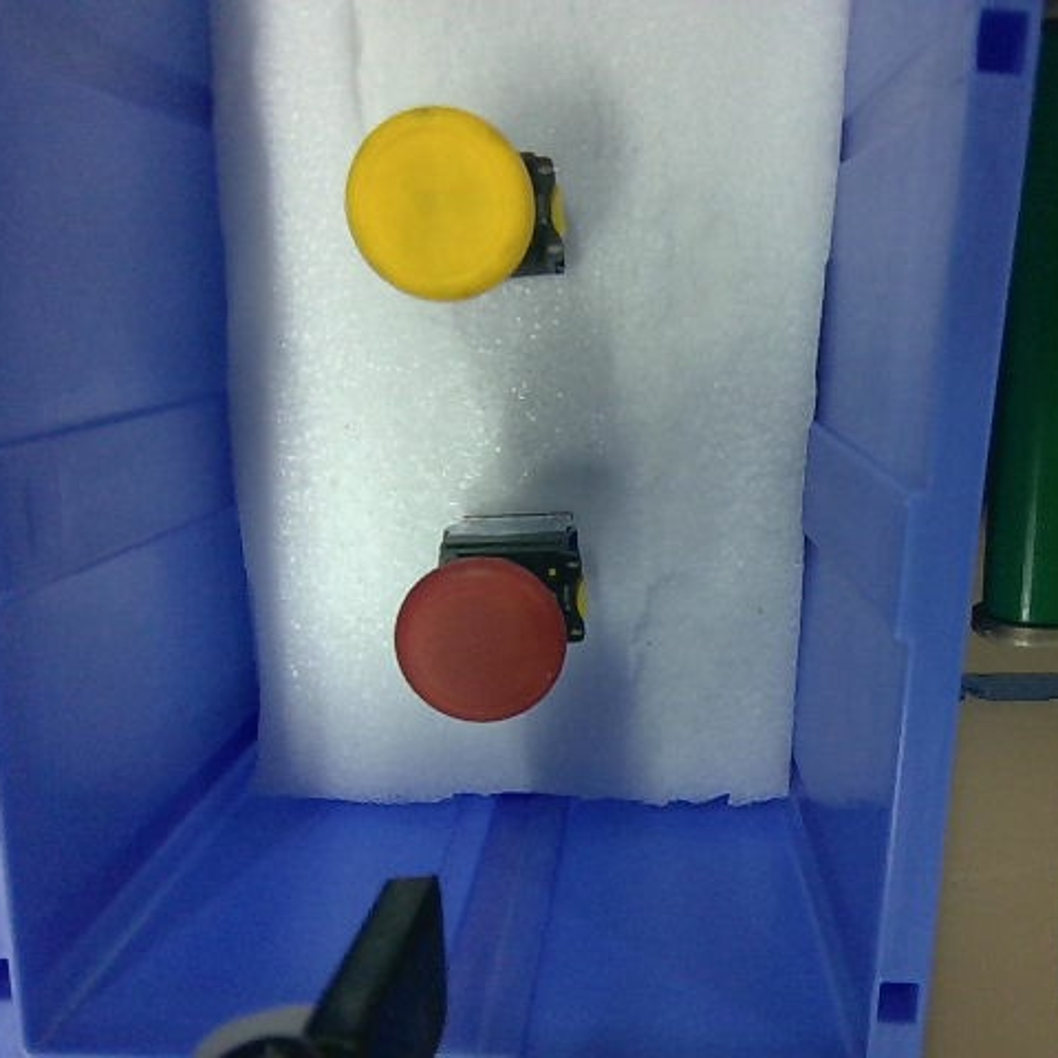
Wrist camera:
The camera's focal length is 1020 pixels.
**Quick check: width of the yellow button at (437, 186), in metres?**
It measures about 0.038 metres.

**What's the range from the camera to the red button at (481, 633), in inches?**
I'd estimate 9.0 inches.

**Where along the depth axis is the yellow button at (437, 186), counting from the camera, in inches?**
Estimated at 8.2 inches.

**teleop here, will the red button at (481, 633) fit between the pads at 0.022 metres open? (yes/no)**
No.

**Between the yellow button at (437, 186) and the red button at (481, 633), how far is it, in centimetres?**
Around 9.5 centimetres.

